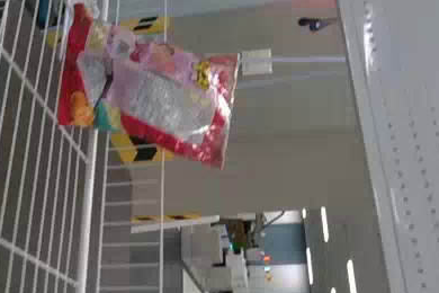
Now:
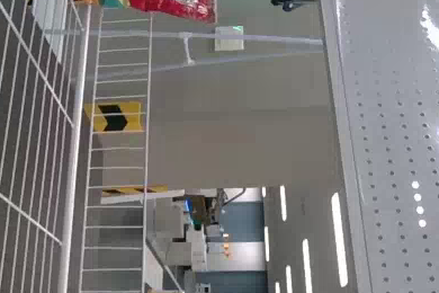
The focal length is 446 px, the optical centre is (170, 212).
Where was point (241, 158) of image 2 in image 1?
[275, 181]
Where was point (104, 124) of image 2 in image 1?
[134, 154]
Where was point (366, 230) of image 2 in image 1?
[403, 260]
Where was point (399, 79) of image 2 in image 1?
[432, 94]
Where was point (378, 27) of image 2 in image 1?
[406, 41]
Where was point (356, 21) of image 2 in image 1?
[381, 36]
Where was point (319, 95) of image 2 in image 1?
[352, 113]
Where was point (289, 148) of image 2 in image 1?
[325, 168]
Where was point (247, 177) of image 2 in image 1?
[282, 200]
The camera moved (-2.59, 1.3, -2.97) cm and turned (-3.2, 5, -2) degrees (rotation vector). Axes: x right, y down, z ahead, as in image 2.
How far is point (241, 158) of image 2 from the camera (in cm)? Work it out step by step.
Same point in image 1: (275, 181)
Lens distortion: small
Without the rotation = (275, 181) rotated by (3.2, -5, 2) degrees = (237, 160)
Parallax in x = 237 - 241 = -4 px, too small to triangulate
Depth by eye ≈ 210.6 cm
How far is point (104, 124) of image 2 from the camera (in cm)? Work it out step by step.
Same point in image 1: (134, 154)
Lens distortion: small
Without the rotation = (134, 154) rotated by (3.2, -5, 2) degrees = (96, 126)
Parallax in x = 96 - 104 = -8 px, too small to triangulate
Depth by eye ≈ 181.5 cm
